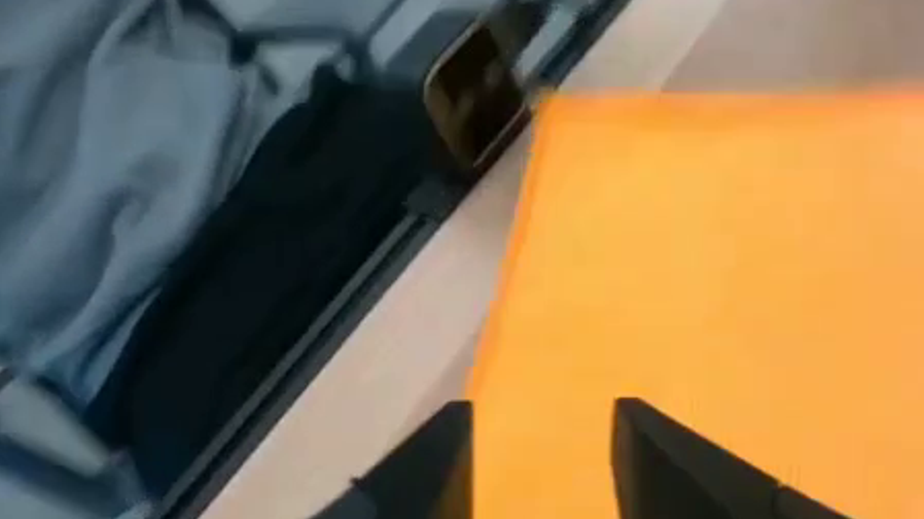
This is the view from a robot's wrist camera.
- What's the forward offset of the orange cloth @ (844, 291) from the fingertips along the tool axis? (in mm) No need to be exact.
- The forward distance from the fingertips along the gripper's pointing direction to the orange cloth @ (844, 291) is 82 millimetres.
- does the gripper need to shift right to line up with the orange cloth @ (844, 291)
- yes
